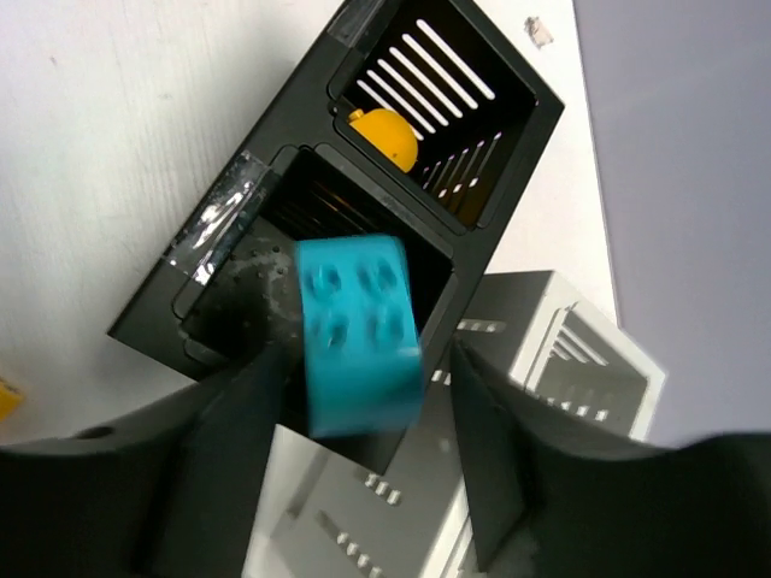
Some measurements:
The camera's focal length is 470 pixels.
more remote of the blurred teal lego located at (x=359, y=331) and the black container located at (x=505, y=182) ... black container
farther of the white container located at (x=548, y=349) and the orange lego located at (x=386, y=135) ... orange lego
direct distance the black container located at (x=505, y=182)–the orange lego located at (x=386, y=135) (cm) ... 8.3
